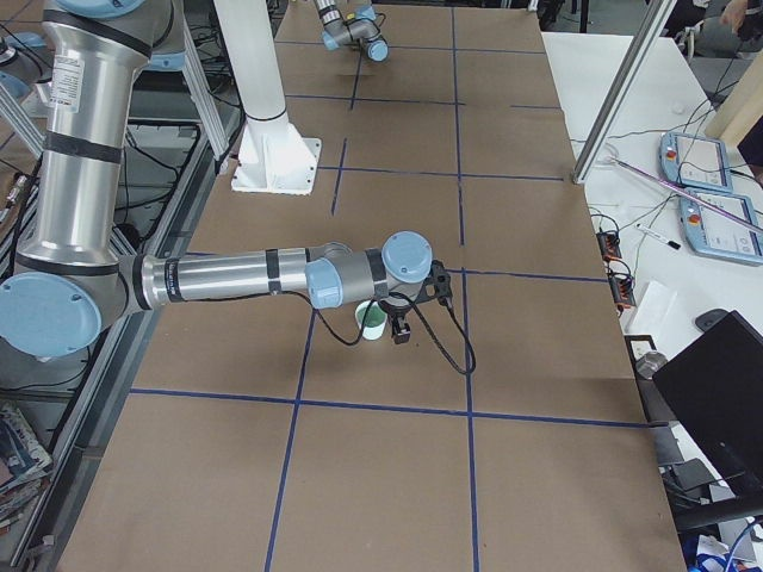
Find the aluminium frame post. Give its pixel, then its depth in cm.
(619, 101), 118.3 cm
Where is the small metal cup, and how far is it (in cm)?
(649, 364), 108.8 cm
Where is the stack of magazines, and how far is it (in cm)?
(25, 464), 151.9 cm
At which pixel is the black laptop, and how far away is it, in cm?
(712, 392), 84.1 cm
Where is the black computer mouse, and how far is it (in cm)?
(707, 319), 122.0 cm
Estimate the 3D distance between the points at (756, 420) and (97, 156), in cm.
110.6
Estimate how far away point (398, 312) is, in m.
0.811
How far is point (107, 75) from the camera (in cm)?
54.2
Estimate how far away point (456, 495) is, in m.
0.912
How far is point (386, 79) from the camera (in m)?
1.800
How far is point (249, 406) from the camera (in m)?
1.014
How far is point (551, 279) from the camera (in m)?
1.227
